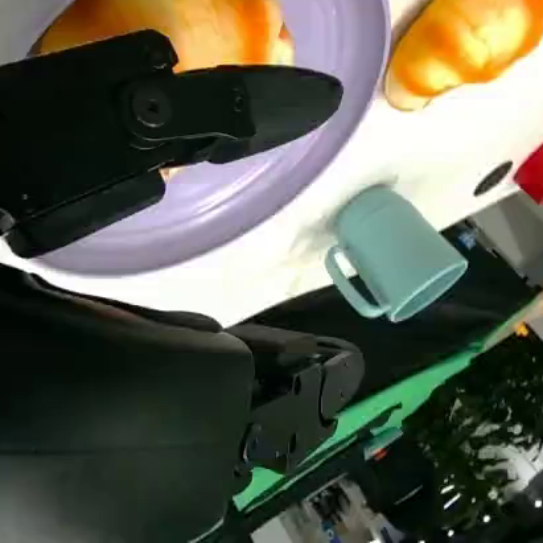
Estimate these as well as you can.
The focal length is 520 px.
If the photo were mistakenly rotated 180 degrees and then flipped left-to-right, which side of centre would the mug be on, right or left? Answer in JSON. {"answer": "right"}
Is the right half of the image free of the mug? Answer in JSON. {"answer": "no"}
